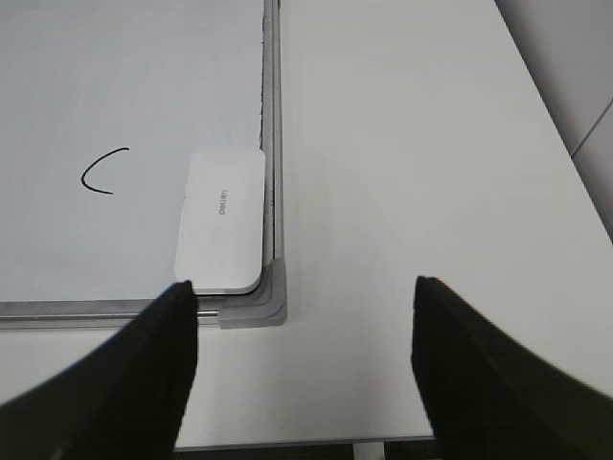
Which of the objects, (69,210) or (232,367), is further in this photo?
(69,210)

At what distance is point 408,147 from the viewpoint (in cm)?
45.6

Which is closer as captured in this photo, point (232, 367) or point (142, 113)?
point (232, 367)

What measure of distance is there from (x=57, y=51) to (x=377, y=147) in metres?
0.36

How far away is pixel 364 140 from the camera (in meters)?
0.46

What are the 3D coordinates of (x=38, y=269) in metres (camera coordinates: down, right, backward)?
(0.043, -0.204, -0.359)

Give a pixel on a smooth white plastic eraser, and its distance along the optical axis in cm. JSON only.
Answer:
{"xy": [223, 218], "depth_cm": 35.5}

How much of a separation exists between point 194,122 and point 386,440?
32.0 centimetres

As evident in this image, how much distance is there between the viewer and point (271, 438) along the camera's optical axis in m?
0.30

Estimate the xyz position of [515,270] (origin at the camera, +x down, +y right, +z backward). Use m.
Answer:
(0.047, 0.167, -0.380)

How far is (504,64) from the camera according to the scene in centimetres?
53.4

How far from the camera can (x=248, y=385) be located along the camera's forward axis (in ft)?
1.06

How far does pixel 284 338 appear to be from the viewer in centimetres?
34.2

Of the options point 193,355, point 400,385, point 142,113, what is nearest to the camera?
point 193,355

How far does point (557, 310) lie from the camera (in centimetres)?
36.1

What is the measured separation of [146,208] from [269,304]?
13.9cm

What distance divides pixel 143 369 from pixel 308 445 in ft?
0.83

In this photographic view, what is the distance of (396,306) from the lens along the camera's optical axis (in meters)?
0.36
